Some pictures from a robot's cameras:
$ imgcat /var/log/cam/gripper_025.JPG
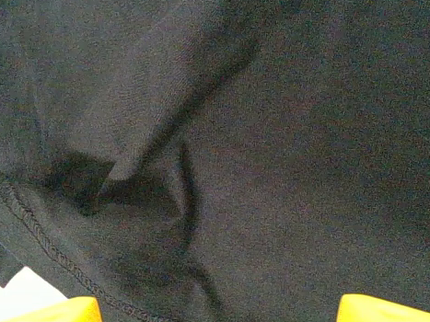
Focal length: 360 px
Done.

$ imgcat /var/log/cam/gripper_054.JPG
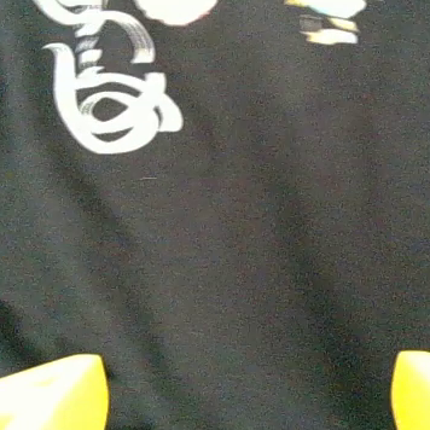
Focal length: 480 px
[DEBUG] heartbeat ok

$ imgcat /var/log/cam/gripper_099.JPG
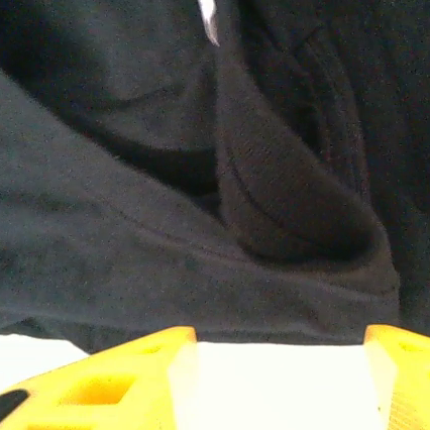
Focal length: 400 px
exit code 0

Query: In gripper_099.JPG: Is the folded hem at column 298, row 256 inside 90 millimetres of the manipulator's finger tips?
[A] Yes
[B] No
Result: A
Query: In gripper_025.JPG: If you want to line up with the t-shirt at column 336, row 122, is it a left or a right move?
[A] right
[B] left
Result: A
